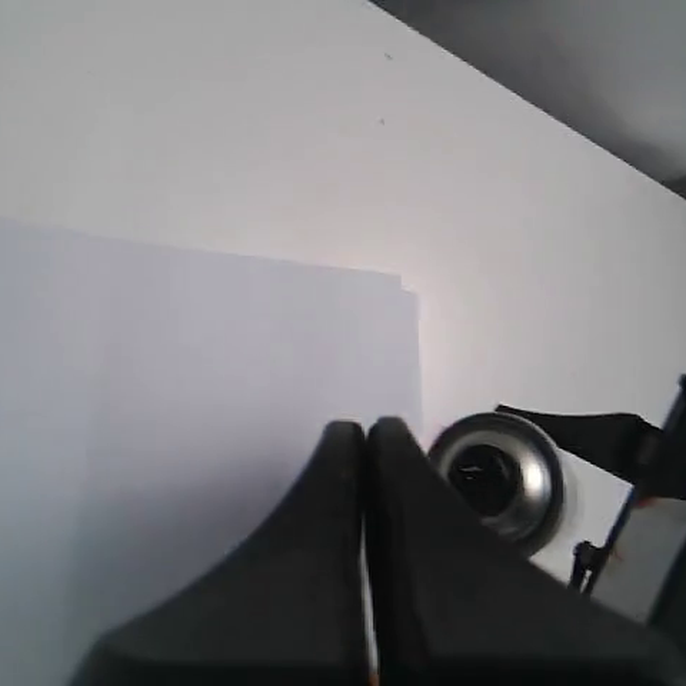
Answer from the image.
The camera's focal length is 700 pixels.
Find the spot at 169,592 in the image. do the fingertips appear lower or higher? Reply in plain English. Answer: The fingertips are higher in the image.
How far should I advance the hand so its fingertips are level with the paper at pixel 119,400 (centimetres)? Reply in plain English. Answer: The forward offset of the paper at pixel 119,400 from the gripper's fingertips along the gripper's pointing direction is 18.1 cm.
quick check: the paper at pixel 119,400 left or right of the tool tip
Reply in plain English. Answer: The lateral correction needed for the paper at pixel 119,400 is to the left.
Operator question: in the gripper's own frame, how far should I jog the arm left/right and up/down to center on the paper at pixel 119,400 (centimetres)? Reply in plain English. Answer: Aligning the claw with the paper at pixel 119,400 in the tool frame takes 10.9 cm to the left and 7.7 cm down.
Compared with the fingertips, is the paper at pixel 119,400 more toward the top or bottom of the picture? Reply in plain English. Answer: The paper at pixel 119,400 is closer to the top edge than the fingertips.
